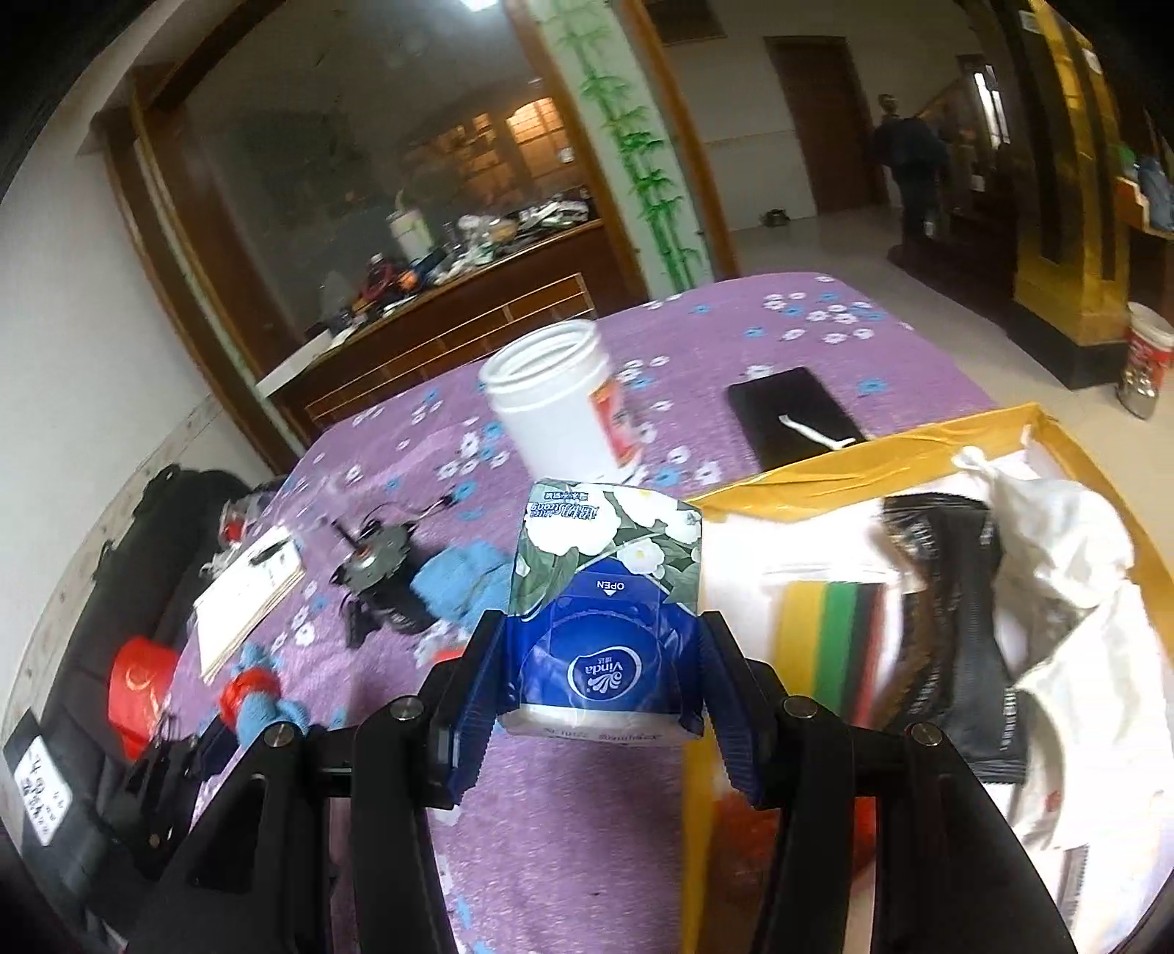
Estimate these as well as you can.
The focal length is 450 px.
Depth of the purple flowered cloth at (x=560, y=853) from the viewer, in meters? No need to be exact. Approximately 0.15 m.
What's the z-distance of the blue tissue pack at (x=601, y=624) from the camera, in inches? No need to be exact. Approximately 4 in.
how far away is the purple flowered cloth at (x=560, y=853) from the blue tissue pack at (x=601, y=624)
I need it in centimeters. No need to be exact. Approximately 13 cm.
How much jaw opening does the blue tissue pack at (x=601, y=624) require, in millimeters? Approximately 50 mm.
